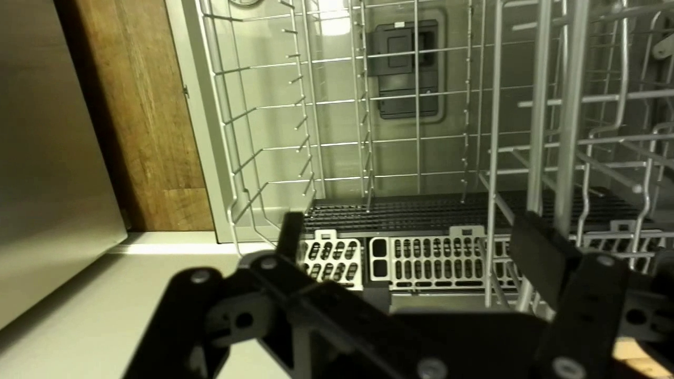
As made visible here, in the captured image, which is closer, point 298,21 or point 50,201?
point 298,21

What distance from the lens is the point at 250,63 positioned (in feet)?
2.074

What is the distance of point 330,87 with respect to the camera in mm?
631

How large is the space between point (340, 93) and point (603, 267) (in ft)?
1.821

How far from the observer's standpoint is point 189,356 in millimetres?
80

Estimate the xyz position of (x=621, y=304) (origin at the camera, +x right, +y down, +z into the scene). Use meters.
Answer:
(0.066, 0.027, 0.091)

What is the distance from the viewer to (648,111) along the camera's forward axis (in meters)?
0.569

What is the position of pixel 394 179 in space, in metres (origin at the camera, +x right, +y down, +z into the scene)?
(0.095, -0.020, 0.672)

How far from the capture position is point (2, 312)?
62.2 centimetres

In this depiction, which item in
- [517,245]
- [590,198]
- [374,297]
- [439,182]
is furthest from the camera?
[439,182]

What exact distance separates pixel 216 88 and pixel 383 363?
17.68 inches

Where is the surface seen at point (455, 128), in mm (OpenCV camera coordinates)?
(189, -102, 629)

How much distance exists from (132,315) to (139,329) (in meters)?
0.046

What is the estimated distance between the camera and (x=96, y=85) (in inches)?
34.28

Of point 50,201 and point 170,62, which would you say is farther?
point 170,62

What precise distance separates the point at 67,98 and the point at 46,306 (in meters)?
0.398

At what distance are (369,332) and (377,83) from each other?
1.900 feet

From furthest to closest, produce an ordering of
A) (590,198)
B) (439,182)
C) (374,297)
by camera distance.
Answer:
(439,182) → (590,198) → (374,297)

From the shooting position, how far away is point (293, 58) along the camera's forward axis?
623 millimetres

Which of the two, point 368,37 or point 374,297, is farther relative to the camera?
point 368,37

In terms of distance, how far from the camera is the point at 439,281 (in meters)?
0.490

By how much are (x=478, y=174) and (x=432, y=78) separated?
17.9 cm

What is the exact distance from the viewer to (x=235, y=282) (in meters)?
0.114
